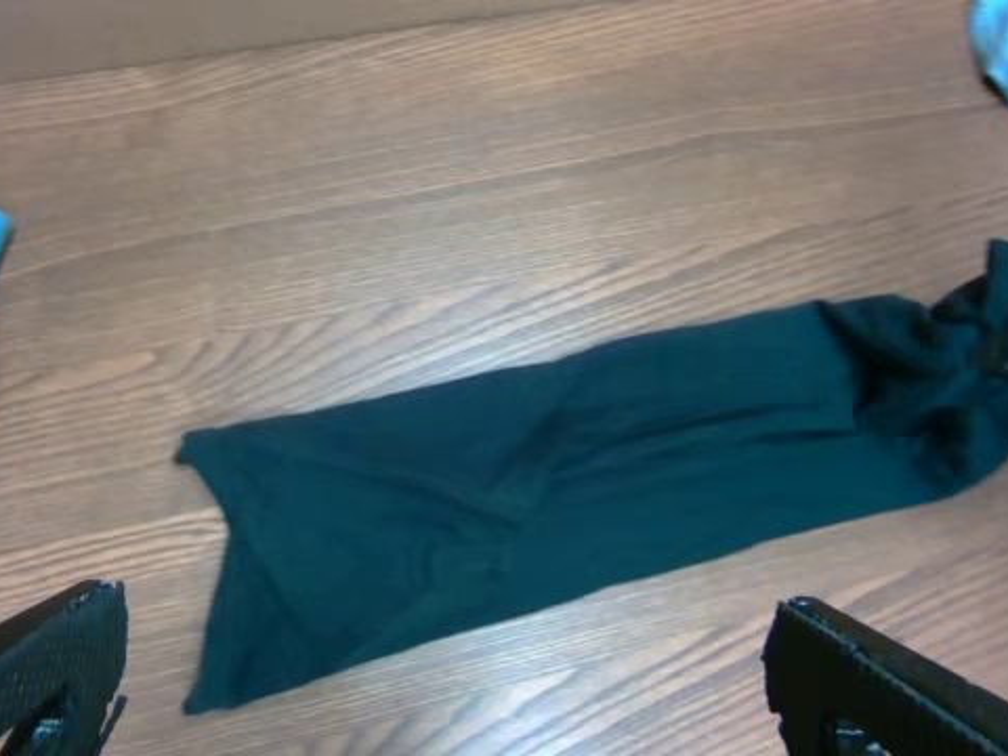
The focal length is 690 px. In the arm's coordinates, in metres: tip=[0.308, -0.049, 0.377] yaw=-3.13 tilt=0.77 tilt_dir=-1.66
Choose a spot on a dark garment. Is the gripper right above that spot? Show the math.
Dark garment: pixel (446, 505)
Going straight down, the gripper lands at: (391, 602)
Error right in the picture ~ 0.036 m
Error up in the picture ~ 0.065 m
Picture right, in the arm's axes = (cos(yaw), sin(yaw)) = (cos(-3.13), sin(-3.13)) = (-1.000, -0.012)
Picture up, in the arm's axes = (-sin(yaw), cos(yaw)) = (0.012, -1.000)
Move = error right * picture right + error up * picture up = 0.036 * (-1.000, -0.012) + 0.065 * (0.012, -1.000) = (-0.035, -0.065) m
Goal = tip + move = (0.308, -0.049) + (-0.035, -0.065) = (0.273, -0.114) m
Length of the move = sqrt((-0.035)**2 + (-0.065)**2) = 0.074 m
Lined up (within 0.02 m)? 0.074 >= 0.02, so no
